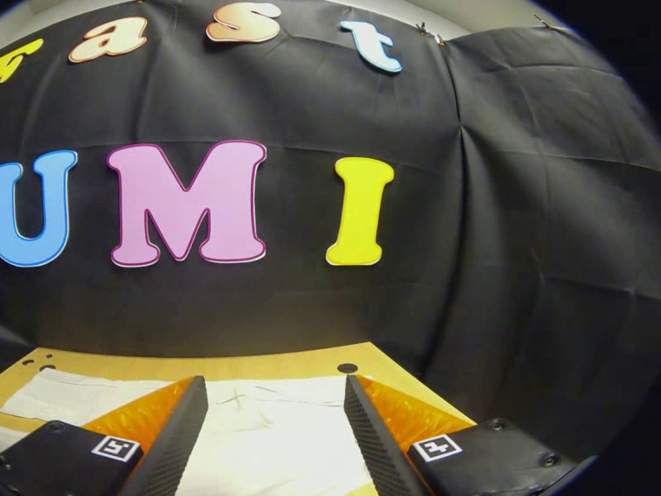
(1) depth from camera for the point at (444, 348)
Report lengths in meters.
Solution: 0.959 meters
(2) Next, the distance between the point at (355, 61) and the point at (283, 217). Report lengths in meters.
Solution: 0.605 meters
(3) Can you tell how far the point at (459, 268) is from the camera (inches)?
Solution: 37.5 inches
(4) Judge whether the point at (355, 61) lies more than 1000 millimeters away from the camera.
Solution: no
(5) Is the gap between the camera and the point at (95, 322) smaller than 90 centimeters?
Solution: yes
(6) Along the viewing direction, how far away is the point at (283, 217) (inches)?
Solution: 26.5 inches
